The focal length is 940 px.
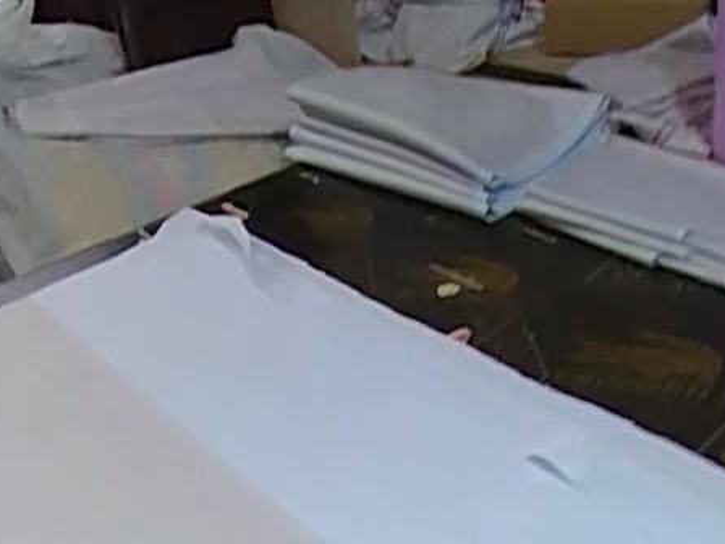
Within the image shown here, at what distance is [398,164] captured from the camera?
968 mm

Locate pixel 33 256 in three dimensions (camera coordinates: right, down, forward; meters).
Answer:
(-0.357, -0.017, 1.035)

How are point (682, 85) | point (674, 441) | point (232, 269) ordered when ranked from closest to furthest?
point (674, 441)
point (232, 269)
point (682, 85)

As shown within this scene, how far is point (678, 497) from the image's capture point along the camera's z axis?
547 mm

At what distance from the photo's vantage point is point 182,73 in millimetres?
1232

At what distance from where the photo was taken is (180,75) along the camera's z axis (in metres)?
1.24

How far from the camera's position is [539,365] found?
0.68m

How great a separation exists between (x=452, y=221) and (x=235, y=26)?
455mm

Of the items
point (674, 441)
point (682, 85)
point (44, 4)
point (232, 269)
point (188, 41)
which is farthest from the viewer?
point (44, 4)

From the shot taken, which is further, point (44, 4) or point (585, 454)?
point (44, 4)

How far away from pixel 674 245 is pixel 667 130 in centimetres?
27.0

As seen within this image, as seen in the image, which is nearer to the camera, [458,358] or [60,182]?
[458,358]

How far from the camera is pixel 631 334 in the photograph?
72.2 cm

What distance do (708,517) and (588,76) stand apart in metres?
0.68

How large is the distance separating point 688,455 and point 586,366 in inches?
4.81

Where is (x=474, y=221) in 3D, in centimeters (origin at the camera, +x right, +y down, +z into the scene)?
(11.0, -5.0, 91.8)

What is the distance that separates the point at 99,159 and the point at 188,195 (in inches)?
4.31

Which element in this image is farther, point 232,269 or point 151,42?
point 151,42

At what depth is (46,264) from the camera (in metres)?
1.03

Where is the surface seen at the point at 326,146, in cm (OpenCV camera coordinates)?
(-4.0, -13.7, 102.8)

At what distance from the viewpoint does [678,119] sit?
101.5 cm

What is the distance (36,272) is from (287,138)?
314 mm

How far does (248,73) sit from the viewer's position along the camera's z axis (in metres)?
1.17
